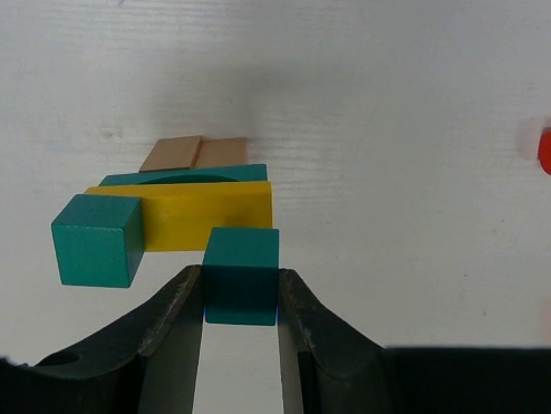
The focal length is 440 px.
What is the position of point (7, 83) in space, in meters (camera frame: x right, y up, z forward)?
(-0.142, 0.066, 0.226)

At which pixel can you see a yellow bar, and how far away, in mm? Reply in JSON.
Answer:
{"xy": [201, 218], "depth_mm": 169}

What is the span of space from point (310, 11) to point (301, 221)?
0.117 meters

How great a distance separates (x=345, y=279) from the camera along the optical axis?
291 millimetres

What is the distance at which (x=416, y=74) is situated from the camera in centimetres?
23.5

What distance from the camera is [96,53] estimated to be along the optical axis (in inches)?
8.76

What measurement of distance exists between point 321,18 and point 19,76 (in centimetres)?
16.0

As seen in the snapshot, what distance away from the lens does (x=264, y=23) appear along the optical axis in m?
0.221

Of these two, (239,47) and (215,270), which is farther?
(239,47)

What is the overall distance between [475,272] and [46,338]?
304mm

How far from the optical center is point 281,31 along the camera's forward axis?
223mm

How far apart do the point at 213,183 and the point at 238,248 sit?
39 mm

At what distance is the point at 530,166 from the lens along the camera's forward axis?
0.261 metres

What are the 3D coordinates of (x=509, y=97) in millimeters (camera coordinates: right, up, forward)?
(127, 59, 243)

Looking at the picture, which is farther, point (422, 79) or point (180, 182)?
point (422, 79)

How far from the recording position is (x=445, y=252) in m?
0.285

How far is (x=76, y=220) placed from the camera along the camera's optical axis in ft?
0.475

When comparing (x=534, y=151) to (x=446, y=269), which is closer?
(x=534, y=151)

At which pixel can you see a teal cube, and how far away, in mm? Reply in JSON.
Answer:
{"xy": [97, 240], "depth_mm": 144}
